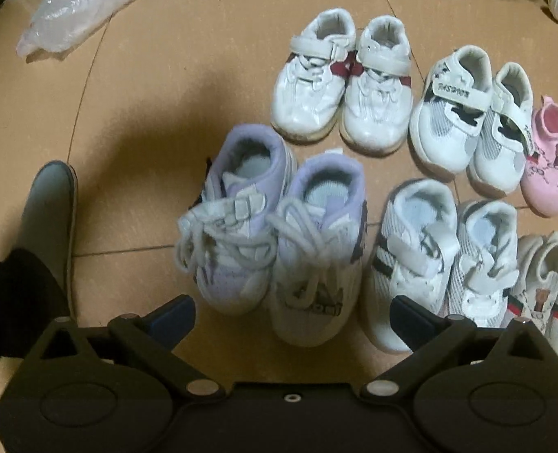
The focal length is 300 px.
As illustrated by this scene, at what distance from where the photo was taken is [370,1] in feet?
1.126

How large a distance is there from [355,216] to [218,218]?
0.105 m

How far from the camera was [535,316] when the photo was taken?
8.15 inches

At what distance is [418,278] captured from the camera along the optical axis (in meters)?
0.220

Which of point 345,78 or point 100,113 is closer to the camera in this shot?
point 345,78

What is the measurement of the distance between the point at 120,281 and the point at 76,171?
0.570 feet

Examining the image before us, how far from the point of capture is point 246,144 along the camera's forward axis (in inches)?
9.80

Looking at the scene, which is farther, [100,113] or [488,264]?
[100,113]

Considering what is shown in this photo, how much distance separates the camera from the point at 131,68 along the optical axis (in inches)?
14.50

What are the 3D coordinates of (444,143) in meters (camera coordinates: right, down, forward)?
(0.153, -0.078, 0.246)

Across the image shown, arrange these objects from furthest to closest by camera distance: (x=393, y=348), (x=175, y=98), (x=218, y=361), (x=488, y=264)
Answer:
(x=175, y=98) > (x=218, y=361) > (x=393, y=348) > (x=488, y=264)

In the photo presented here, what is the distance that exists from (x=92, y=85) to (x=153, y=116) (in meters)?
0.164

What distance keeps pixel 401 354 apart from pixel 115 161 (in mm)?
389

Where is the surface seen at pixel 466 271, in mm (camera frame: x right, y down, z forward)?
(155, 37, 215)

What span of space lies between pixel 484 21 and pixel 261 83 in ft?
1.263

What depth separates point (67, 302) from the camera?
0.296 metres

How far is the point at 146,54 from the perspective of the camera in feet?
1.214

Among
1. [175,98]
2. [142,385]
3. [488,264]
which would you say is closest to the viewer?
[142,385]

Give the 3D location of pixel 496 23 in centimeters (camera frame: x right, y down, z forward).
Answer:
(35.1, -33.7, 31.6)

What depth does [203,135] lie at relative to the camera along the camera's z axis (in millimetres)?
326

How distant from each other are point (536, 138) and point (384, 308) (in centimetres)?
26.0

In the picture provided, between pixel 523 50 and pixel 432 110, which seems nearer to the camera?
pixel 432 110

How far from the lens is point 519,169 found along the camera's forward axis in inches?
9.21
